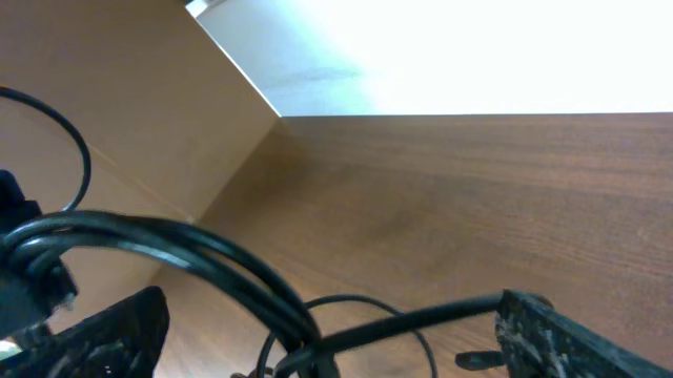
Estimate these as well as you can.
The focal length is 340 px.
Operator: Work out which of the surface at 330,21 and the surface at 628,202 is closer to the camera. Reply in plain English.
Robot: The surface at 628,202, by the look of it.
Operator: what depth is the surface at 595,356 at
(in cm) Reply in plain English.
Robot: Roughly 6.1 centimeters.
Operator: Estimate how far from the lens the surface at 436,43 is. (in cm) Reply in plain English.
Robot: Depth: 56.9 centimeters.
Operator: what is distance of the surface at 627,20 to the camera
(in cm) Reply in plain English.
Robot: The surface at 627,20 sits about 40.3 centimeters away.
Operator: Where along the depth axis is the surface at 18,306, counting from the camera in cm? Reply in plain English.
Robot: 11.8 centimeters from the camera.
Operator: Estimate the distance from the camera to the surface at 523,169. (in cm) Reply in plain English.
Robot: Estimated at 52.0 centimeters.
